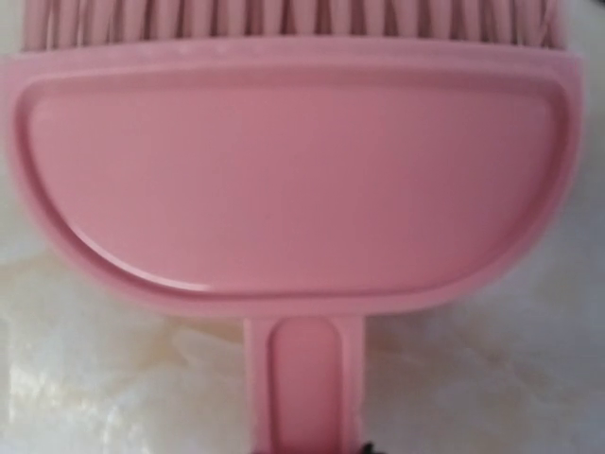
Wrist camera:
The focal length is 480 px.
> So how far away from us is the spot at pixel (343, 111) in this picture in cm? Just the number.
8.7
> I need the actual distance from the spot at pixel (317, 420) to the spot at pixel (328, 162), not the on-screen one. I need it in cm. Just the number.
5.0
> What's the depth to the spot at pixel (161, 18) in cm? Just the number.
8.6
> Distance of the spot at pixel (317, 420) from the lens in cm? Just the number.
9.0
